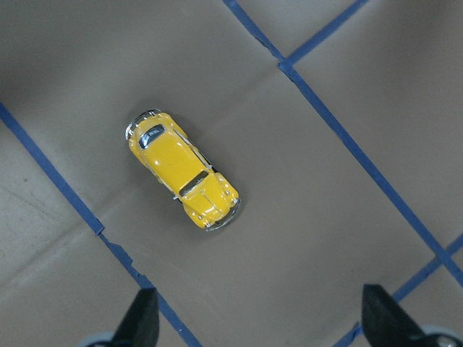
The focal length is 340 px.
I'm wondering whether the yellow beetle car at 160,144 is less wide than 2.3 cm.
No
